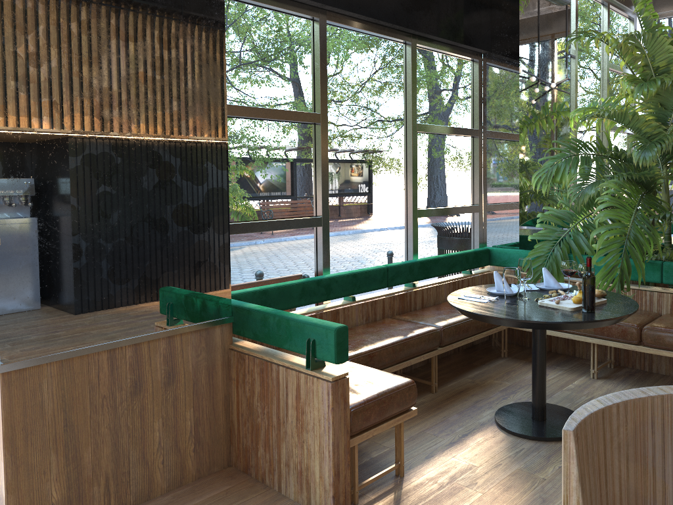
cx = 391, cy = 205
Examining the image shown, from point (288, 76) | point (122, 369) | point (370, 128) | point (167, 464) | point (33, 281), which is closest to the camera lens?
point (33, 281)

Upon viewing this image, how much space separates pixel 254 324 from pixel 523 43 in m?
3.59

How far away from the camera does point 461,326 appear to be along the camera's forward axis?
4145mm

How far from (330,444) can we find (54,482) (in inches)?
44.8

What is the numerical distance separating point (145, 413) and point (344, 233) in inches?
74.1

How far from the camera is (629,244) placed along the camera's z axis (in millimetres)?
4286

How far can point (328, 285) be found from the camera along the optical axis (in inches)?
151

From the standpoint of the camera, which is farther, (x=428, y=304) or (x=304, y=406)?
(x=428, y=304)

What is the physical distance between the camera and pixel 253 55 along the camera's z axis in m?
3.60

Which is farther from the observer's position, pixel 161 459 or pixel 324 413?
pixel 161 459

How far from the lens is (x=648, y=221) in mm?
4494

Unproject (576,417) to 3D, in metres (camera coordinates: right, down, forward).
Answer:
(0.28, 0.32, 0.88)

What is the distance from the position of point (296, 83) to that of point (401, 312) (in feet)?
6.06

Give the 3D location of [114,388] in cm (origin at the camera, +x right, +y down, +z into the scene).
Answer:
(-123, 81, 258)

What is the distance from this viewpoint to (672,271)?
4273 mm

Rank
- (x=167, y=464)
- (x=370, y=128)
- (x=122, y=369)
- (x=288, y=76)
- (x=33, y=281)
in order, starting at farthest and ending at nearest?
(x=370, y=128), (x=288, y=76), (x=167, y=464), (x=122, y=369), (x=33, y=281)

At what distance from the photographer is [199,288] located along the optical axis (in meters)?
2.88

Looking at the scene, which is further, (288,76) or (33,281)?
(288,76)

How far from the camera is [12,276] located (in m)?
2.28

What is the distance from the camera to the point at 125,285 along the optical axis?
2.61 m

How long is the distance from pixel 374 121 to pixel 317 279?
1.33 metres

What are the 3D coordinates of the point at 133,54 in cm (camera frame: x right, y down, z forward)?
(-116, -68, 261)

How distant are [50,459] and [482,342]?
3.61m
